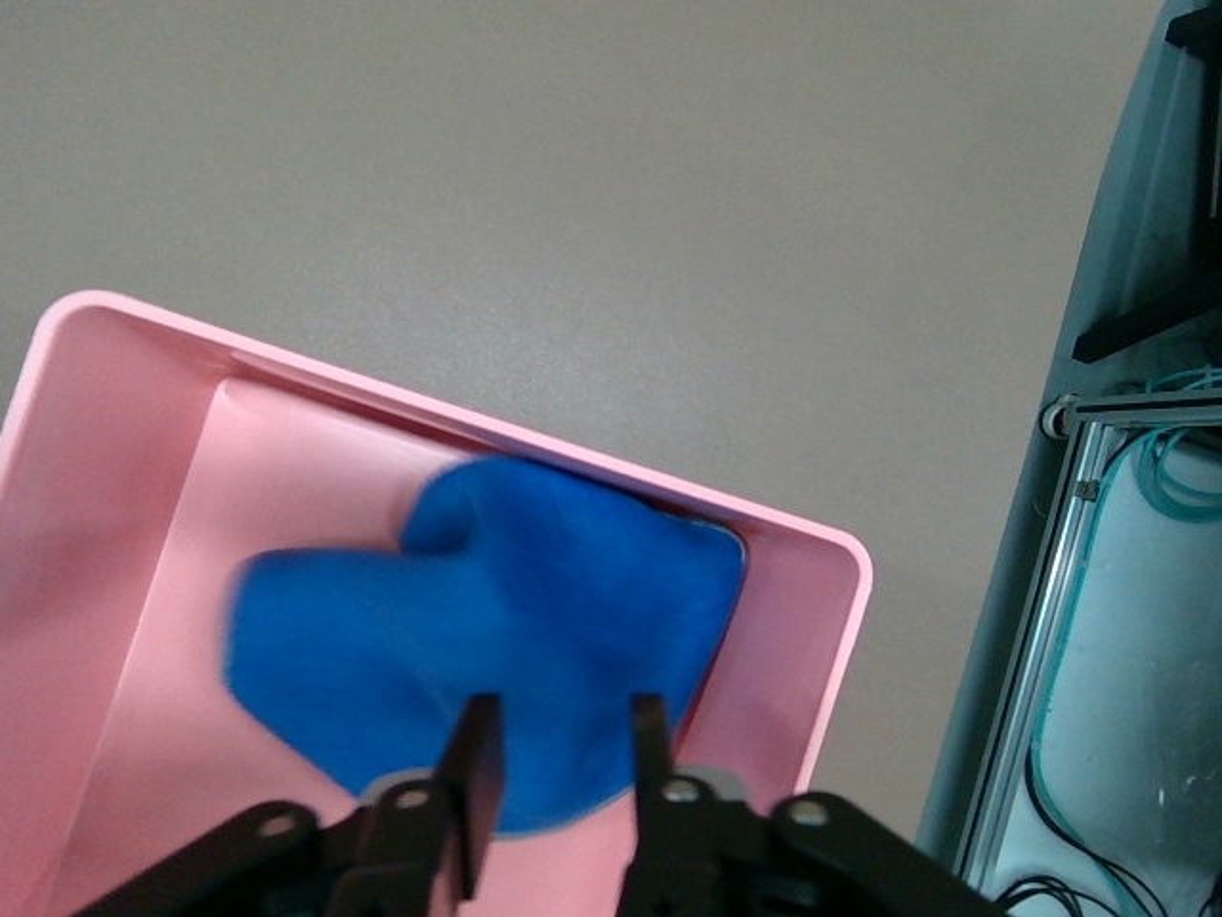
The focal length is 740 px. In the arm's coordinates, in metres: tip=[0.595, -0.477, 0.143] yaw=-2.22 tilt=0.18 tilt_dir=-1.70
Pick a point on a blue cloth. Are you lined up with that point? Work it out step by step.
Blue cloth: at (541, 587)
Spot straight below the gripper: (538, 627)
Offset right in the picture ~ 0.001 m
Offset up in the picture ~ 0.015 m
Picture right, in the arm's axes = (cos(yaw), sin(yaw)) = (cos(-2.22), sin(-2.22)) = (-0.605, -0.797)
Picture up, in the arm's axes = (-sin(yaw), cos(yaw)) = (0.797, -0.605)
Move = offset right * picture right + offset up * picture up = 0.001 * (-0.605, -0.797) + 0.015 * (0.797, -0.605) = (0.011, -0.010) m
Target = tip + move = (0.595, -0.477) + (0.011, -0.010) = (0.606, -0.487) m
Length of the move = sqrt(0.011**2 + (-0.010)**2) = 0.015 m
Lined up (within 0.02 m)? 0.015 < 0.02, so yes
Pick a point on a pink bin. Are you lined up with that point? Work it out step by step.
Pink bin: at (176, 447)
Spot straight below the gripper: (538, 627)
Offset right in the picture ~ -0.130 m
Offset up in the picture ~ 0.065 m
Picture right, in the arm's axes = (cos(yaw), sin(yaw)) = (cos(-2.22), sin(-2.22)) = (-0.605, -0.797)
Picture up, in the arm's axes = (-sin(yaw), cos(yaw)) = (0.797, -0.605)
Move = offset right * picture right + offset up * picture up = -0.130 * (-0.605, -0.797) + 0.065 * (0.797, -0.605) = (0.130, 0.064) m
Target = tip + move = (0.595, -0.477) + (0.130, 0.064) = (0.725, -0.413) m
Length of the move = sqrt(0.130**2 + 0.064**2) = 0.145 m
Lined up (within 0.02 m)? 0.145 >= 0.02, so no
